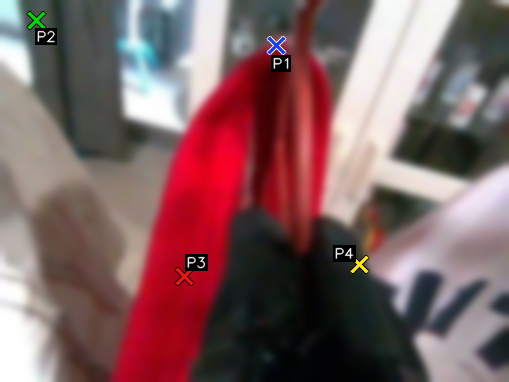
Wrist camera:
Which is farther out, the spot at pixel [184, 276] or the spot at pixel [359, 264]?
The spot at pixel [184, 276].
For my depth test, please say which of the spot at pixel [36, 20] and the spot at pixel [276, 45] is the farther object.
The spot at pixel [36, 20].
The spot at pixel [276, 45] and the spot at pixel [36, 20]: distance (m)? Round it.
1.12 m.
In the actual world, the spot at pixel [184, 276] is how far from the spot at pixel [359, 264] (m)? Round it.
0.07 m.
